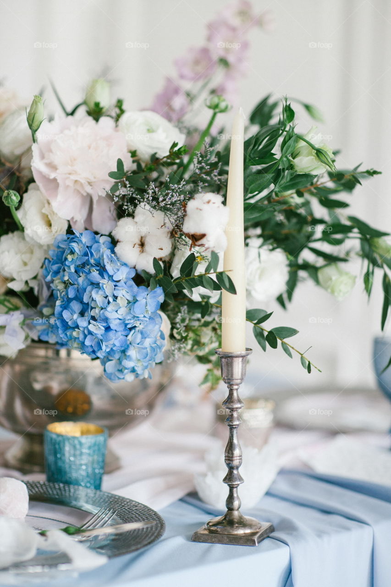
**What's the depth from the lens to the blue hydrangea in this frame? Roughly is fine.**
826 mm

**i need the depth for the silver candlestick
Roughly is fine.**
826 mm

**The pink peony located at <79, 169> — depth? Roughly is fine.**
879 mm

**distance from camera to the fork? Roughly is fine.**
811 mm

